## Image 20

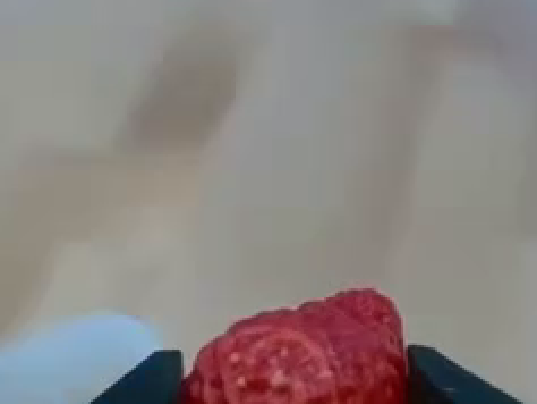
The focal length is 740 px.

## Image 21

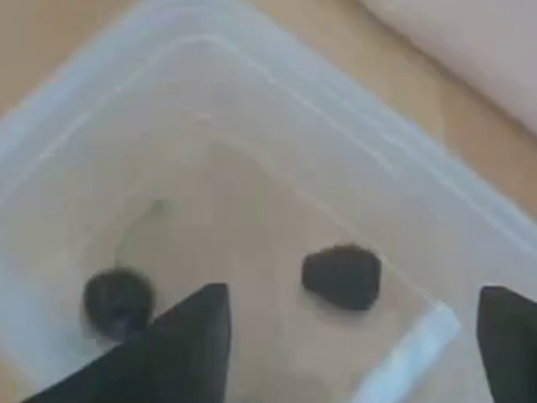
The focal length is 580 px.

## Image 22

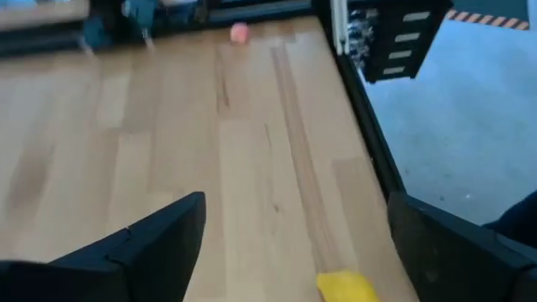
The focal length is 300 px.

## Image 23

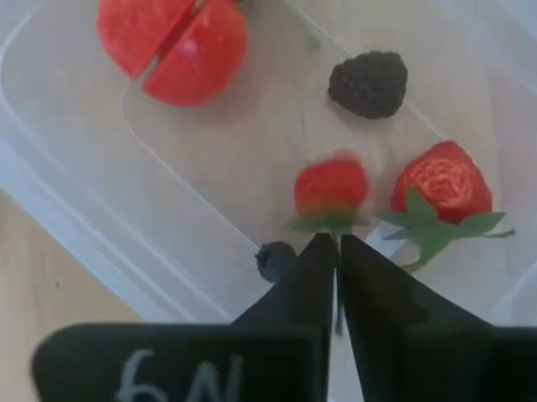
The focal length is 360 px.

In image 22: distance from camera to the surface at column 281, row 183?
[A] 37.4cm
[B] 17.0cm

[A] 37.4cm

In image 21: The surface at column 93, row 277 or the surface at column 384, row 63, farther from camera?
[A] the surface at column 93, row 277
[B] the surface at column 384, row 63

[B] the surface at column 384, row 63

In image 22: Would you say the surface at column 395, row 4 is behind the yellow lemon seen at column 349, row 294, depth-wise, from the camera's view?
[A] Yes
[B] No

[A] Yes

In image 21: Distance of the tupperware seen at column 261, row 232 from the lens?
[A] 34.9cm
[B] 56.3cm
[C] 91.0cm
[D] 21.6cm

[D] 21.6cm

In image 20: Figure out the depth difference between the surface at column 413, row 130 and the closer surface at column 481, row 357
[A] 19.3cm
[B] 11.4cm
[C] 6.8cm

[C] 6.8cm

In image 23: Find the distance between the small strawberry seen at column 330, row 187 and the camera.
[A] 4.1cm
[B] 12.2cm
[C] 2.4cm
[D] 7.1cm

[B] 12.2cm

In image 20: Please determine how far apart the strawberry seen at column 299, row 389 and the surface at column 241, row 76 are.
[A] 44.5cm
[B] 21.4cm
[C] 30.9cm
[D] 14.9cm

[C] 30.9cm

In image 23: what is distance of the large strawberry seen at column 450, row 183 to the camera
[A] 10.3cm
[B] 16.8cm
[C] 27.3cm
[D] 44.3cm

[A] 10.3cm

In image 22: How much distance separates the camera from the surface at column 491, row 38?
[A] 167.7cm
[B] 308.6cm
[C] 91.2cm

[A] 167.7cm

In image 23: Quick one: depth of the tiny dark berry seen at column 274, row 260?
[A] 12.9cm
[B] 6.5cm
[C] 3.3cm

[A] 12.9cm

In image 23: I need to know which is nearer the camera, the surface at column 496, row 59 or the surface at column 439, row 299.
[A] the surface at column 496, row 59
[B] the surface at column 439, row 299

[B] the surface at column 439, row 299

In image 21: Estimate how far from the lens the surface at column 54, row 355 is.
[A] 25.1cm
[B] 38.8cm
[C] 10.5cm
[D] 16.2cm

[D] 16.2cm

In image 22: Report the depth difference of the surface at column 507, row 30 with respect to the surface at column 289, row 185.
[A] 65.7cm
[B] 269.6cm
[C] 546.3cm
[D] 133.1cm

[D] 133.1cm

